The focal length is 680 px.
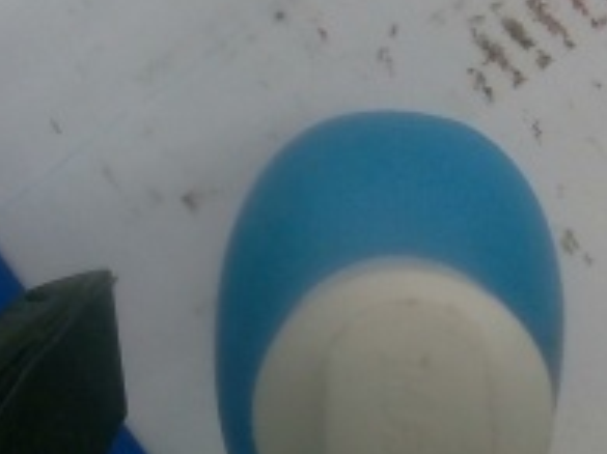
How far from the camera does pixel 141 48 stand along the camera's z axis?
25.7 centimetres

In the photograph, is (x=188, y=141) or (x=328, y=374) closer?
(x=328, y=374)

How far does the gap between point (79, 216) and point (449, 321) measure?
0.730 ft

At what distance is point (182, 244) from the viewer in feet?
0.862

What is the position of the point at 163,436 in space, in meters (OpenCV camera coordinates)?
(-0.056, 0.085, 0.271)

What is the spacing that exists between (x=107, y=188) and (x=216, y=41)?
6.9cm

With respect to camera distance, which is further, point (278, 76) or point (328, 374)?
point (278, 76)

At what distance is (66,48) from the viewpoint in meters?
0.259

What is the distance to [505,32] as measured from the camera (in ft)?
0.811

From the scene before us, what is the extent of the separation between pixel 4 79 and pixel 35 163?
0.033 metres

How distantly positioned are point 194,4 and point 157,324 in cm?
12.2

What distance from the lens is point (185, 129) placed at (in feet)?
0.848

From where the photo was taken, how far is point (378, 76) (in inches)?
9.91

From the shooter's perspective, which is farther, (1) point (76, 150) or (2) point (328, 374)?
(1) point (76, 150)

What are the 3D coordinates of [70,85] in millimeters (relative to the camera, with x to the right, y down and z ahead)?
(-87, -53, 260)

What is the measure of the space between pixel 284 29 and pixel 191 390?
144 millimetres

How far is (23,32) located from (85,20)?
24 millimetres

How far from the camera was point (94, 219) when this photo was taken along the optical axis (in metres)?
0.264

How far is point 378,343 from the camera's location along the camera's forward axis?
0.065 meters

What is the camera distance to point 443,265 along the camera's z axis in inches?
2.88

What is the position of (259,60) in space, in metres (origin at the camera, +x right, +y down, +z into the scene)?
(-0.016, -0.061, 0.254)
